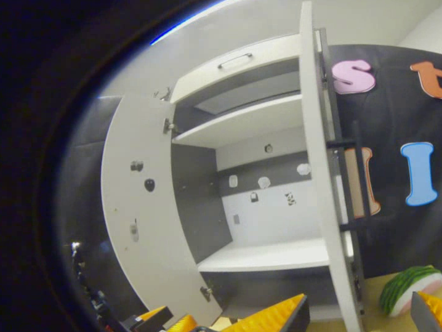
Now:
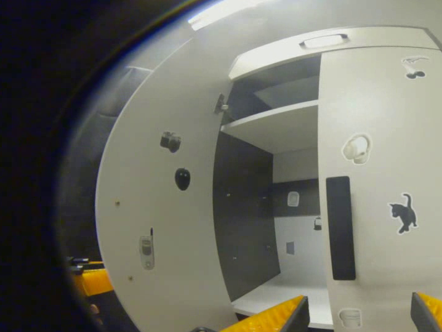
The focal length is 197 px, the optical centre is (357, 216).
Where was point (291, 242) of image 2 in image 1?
[236, 214]
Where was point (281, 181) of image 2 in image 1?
[223, 169]
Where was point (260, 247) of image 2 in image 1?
[213, 222]
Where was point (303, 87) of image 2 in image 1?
[229, 94]
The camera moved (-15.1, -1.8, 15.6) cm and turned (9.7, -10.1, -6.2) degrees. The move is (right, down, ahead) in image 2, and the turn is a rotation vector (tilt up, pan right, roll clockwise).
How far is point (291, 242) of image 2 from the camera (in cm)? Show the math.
Same point in image 1: (236, 214)
Lens distortion: too large to triangulate
Estimated depth ≈ 59.6 cm
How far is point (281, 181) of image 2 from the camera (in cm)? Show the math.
Same point in image 1: (223, 169)
Lens distortion: too large to triangulate
Estimated depth ≈ 59.3 cm
